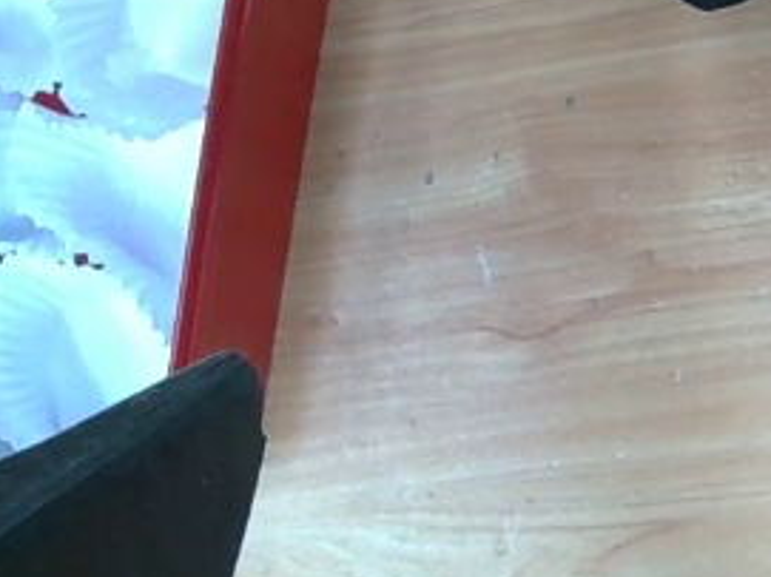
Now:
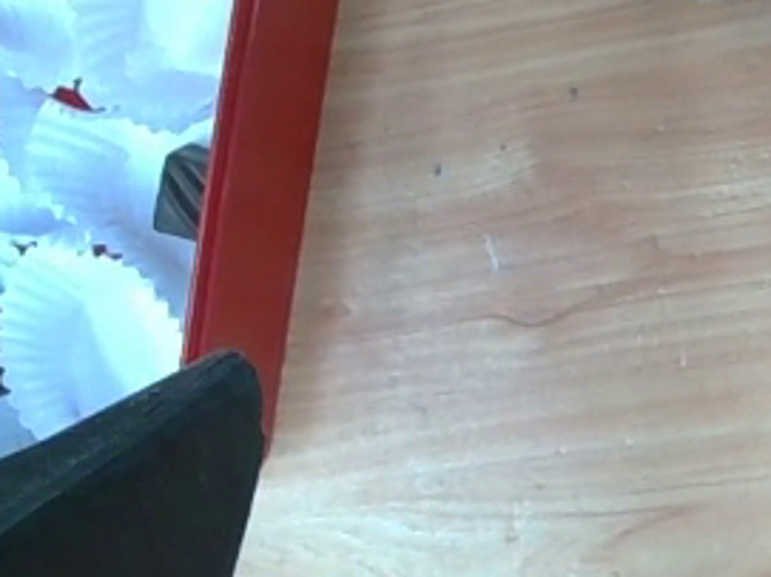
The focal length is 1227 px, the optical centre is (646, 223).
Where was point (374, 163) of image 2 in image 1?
[363, 171]
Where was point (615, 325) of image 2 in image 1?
[610, 338]
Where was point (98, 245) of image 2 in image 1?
[79, 254]
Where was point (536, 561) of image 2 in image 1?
[526, 574]
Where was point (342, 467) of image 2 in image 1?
[330, 479]
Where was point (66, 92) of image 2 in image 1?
[46, 96]
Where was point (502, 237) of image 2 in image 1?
[494, 248]
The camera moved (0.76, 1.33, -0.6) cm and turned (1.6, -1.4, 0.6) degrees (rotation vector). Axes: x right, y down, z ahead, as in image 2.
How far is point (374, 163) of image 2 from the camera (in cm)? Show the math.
In image 1: (363, 171)
Lens distortion: small
Without the rotation = (363, 171) rotated by (-1.6, 1.4, -0.6) degrees = (394, 208)
Parallax in y = 208 - 163 = 45 px
Pixels from centre = 208 - 223 = -15 px
Depth = (focal length * move down - pixels from centre * move ahead) / parallax = (1227 * 1.33 - (-15) * (-0.6)) / 45 = (1631.91 - 9) / 45 = 1622.91 / 45 = 36.1 cm
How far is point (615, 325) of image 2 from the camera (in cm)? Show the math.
In image 1: (610, 338)
Lens distortion: small
Without the rotation = (610, 338) rotated by (-1.6, 1.4, -0.6) degrees = (641, 373)
Parallax in y = 373 - 325 = 48 px
Pixels from centre = 373 - 223 = 150 px
Depth = (focal length * move down - pixels from centre * move ahead) / parallax = (1227 * 1.33 - 150 * (-0.6)) / 48 = (1631.91 - (-90)) / 48 = 1721.91 / 48 = 35.9 cm
